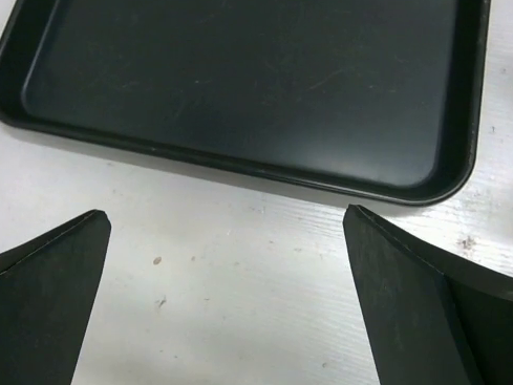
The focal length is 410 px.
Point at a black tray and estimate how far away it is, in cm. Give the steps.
Pixel: (286, 45)
Edge pixels: (11, 16), (483, 59)
Size in pixels = √((483 - 11)² + (59 - 16)²) = 474 px
True size ≈ 34.0 cm
Depth = focal length × true size / size in pixels = 410 × 34.0 / 474 = 29.4 cm
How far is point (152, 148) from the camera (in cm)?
27.7
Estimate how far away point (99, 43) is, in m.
0.33
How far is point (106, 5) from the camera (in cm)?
33.6
